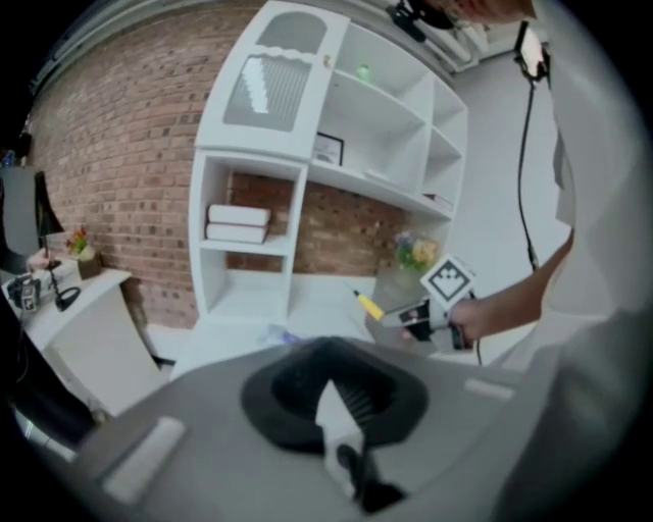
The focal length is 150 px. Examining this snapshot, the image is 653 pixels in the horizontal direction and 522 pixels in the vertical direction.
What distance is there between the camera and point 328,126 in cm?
52.7

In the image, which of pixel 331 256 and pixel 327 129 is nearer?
pixel 327 129

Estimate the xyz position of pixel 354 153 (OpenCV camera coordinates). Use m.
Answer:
(0.118, -0.486, 0.600)

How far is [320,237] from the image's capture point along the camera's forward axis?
2.521 ft

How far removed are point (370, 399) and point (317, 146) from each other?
71.5cm

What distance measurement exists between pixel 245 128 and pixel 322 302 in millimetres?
663

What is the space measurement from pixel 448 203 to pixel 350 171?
50.6 centimetres

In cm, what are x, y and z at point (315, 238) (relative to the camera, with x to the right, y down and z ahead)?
(-6.2, -11.9, 76.3)

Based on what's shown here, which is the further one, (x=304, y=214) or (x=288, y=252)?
(x=304, y=214)

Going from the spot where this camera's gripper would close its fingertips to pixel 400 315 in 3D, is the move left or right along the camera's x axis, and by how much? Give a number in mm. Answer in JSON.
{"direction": "right", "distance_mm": 127}

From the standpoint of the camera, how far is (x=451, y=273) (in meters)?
0.202

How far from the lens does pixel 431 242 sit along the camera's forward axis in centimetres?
66.4

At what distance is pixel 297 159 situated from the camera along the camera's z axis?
13.70 inches

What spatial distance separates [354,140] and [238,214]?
0.585 meters

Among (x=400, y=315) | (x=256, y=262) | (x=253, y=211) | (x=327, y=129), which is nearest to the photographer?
(x=400, y=315)

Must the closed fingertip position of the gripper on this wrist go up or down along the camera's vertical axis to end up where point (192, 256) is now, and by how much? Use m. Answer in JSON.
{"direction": "up", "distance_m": 0.069}

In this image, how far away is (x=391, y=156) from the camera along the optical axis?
0.609 meters

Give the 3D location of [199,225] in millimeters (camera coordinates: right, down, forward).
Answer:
(-348, -97, 339)

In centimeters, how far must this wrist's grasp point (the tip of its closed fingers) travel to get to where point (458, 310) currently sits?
20.6

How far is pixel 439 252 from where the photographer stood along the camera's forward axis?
67.9 cm

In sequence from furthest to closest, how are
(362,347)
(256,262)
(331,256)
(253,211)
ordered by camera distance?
(331,256), (256,262), (253,211), (362,347)

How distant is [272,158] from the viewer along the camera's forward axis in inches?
13.21

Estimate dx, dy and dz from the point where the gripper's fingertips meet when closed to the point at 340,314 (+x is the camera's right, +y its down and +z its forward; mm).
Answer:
(41, 164, 501)

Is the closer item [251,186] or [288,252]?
[288,252]

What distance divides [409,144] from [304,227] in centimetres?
60.0

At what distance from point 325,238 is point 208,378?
2.487 feet

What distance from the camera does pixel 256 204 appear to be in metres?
0.626
